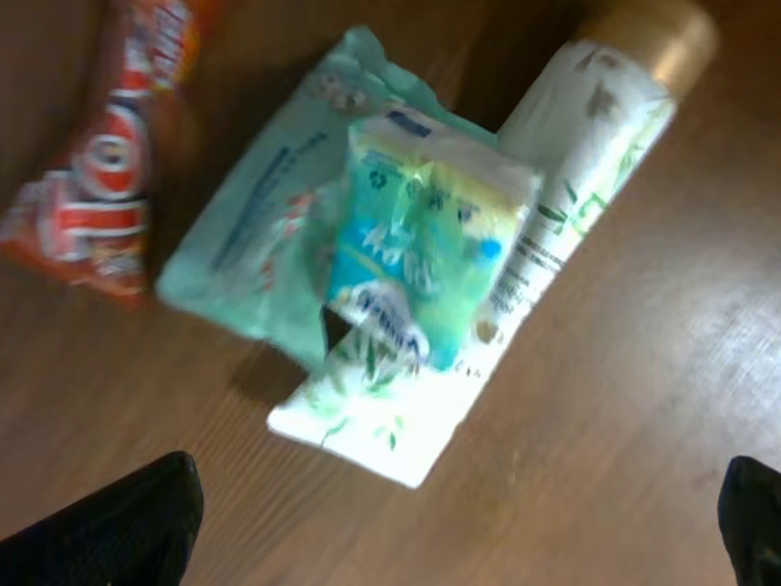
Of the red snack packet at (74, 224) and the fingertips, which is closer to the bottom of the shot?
The fingertips.
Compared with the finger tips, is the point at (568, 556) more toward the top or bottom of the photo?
Bottom.
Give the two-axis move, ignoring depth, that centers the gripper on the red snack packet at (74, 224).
Left 5.5 inches and up 0.5 inches.
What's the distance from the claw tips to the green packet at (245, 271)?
Approx. 5.3 inches.
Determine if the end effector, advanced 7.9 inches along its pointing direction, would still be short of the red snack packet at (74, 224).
No.
